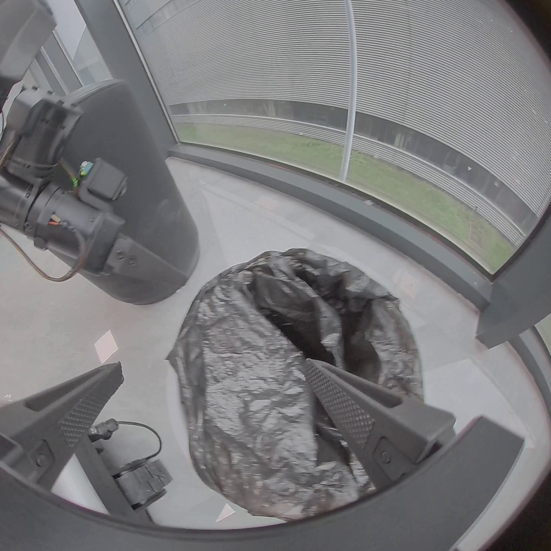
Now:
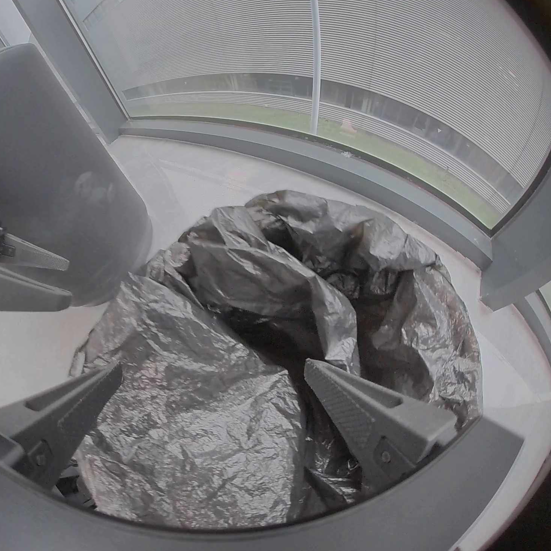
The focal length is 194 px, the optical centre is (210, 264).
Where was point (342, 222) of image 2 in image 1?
[333, 271]
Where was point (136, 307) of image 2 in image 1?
[225, 303]
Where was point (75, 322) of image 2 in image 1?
[122, 316]
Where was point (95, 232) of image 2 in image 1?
[163, 246]
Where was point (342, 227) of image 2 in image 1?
[333, 274]
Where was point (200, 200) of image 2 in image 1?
[241, 228]
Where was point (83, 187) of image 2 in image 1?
[160, 212]
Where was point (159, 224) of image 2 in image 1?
[204, 244]
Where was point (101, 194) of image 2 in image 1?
[172, 218]
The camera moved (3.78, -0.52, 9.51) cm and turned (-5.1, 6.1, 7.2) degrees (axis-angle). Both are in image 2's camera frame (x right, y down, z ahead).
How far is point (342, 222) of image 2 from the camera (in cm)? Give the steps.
Same point in image 1: (333, 271)
Lens distortion: too large to triangulate
Depth: about 8.3 cm
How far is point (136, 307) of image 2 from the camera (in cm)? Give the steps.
Same point in image 1: (225, 303)
Lens distortion: small
Corrected for the turn = (225, 303) rotated by (5.1, -6.1, -7.2) degrees = (208, 284)
Shift in x = 208 - 136 = 72 px
Pixels from centre = 208 - 210 = -2 px
Depth = (focal length * move right - pixels from centre * move ahead) / shift = (194 * 3.78 - (-2) * 9.51) / 72 = (733.32 - (-19.02)) / 72 = 752.34 / 72 = 10.4 cm
